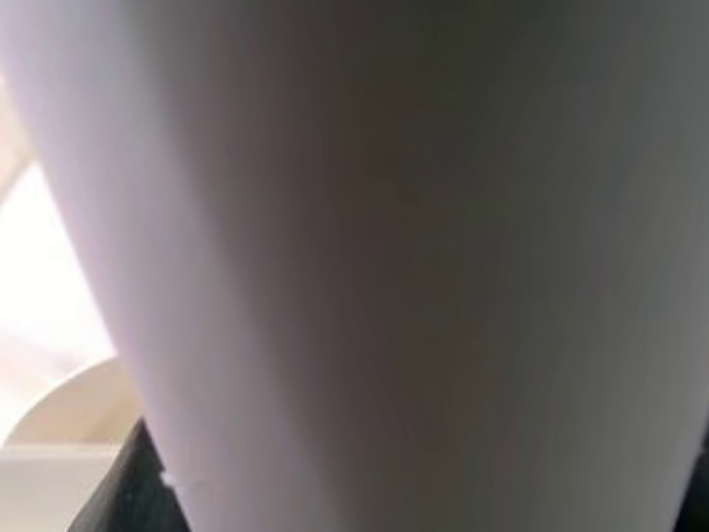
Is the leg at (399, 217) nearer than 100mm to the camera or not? Yes
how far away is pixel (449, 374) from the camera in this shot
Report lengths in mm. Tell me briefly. 52mm, roughly.
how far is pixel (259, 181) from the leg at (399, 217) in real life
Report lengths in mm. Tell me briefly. Roughly 9mm in a straight line.
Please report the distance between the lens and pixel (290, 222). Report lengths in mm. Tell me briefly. About 47mm from the camera.
